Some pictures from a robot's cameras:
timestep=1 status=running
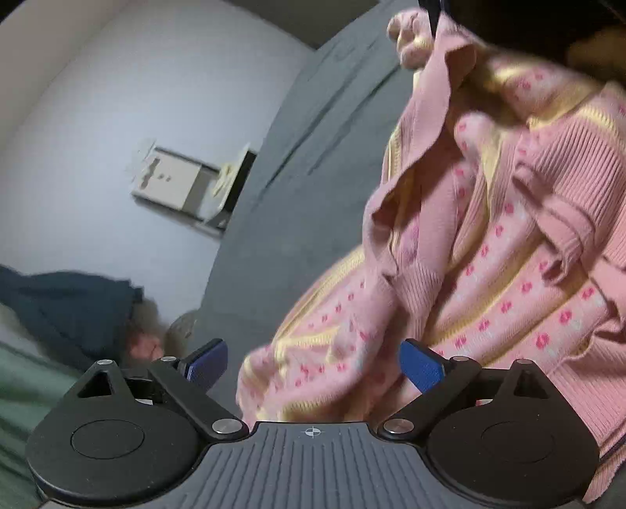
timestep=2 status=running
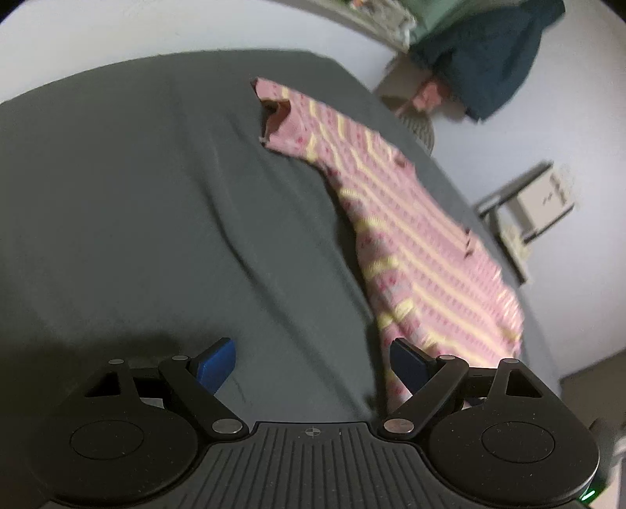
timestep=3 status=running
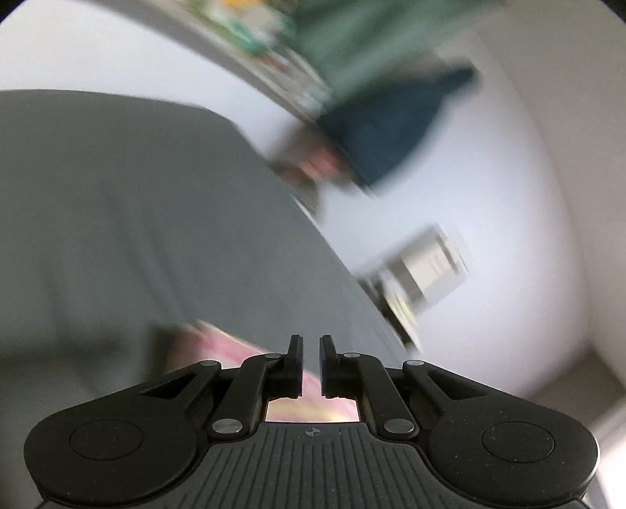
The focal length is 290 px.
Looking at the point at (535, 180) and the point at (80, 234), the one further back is the point at (535, 180).
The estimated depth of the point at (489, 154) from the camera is 161.5 cm.
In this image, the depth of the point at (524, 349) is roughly 202.2 cm.
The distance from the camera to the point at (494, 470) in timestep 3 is 3.7 cm.
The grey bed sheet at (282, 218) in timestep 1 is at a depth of 51.3 cm.
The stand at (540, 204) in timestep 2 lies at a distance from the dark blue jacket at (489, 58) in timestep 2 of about 116.6 cm.
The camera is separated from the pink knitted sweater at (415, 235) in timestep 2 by 39.7 cm.
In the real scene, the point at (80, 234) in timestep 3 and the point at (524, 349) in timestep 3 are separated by 289.5 cm, point to point.
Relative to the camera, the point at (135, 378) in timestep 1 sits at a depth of 7.8 cm.
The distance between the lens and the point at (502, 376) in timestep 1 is 7.7 cm.
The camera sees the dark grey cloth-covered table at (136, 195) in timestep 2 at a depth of 17.4 cm.
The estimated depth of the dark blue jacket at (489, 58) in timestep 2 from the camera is 100.9 cm.
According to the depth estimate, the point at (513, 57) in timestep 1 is 14.1 cm from the camera.
